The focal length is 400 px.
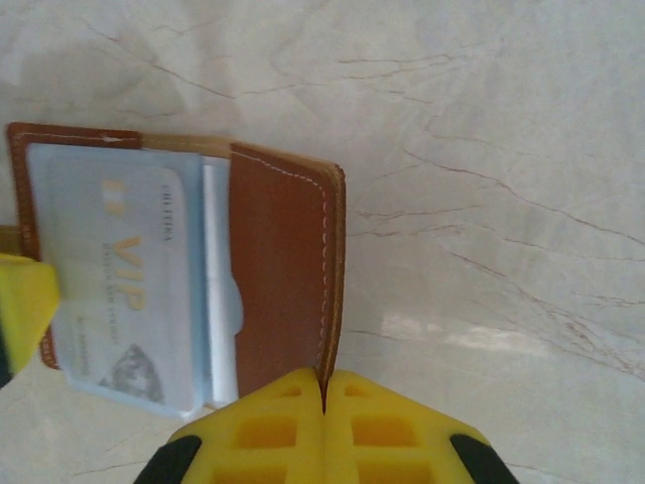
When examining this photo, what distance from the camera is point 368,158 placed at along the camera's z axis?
0.389 ft

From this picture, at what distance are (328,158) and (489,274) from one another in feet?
0.195

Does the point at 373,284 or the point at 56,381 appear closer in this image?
the point at 373,284

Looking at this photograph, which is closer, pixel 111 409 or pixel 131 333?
pixel 131 333

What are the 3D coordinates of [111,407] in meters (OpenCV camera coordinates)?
(-0.092, 0.073, 0.175)

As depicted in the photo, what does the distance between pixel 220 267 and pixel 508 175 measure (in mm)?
93

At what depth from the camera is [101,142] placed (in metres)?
0.141

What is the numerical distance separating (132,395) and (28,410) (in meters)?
0.086

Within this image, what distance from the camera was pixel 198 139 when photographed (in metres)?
0.131

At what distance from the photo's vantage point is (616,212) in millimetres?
104

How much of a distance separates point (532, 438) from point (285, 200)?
0.109 m

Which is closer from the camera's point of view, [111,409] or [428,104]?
[428,104]

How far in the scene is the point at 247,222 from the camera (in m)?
0.127

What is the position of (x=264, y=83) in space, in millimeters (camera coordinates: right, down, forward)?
(-16, -49, 121)

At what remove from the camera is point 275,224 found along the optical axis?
0.403 ft

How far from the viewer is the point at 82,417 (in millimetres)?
182

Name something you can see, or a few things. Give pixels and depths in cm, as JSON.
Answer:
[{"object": "leather pocket", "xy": [282, 273], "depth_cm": 12.4}]

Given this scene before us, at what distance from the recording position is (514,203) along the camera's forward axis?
110 millimetres
